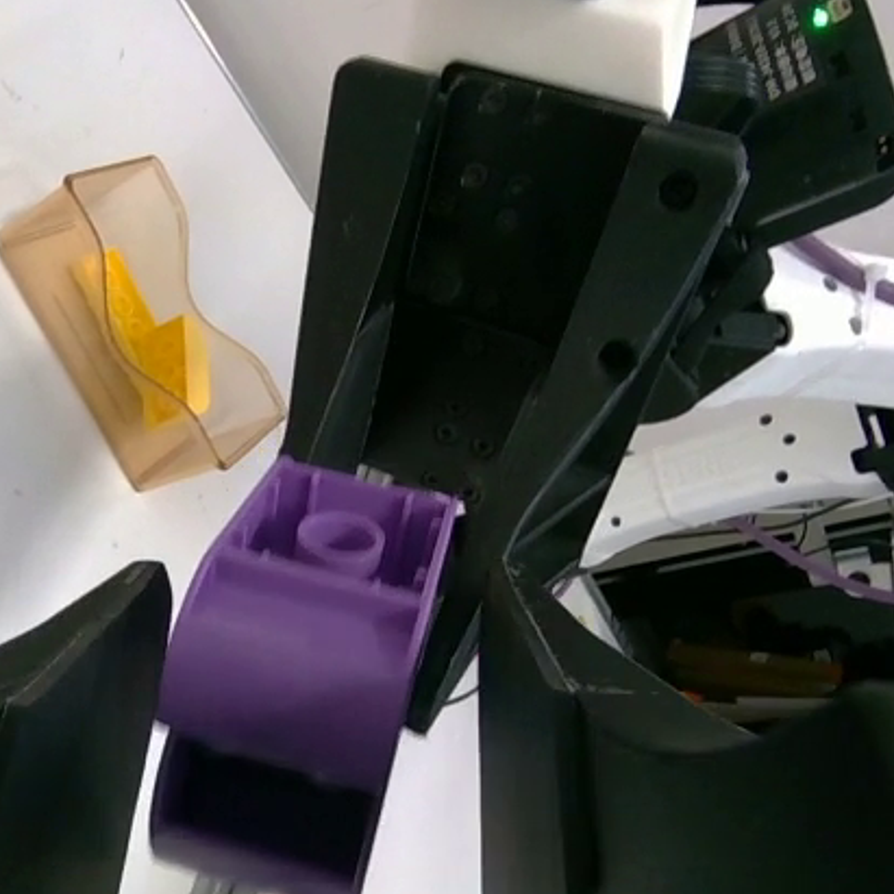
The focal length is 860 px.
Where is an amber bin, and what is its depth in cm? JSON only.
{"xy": [122, 205], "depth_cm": 46.6}
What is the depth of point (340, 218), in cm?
18.0
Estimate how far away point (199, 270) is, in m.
0.576
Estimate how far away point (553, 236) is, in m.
0.184
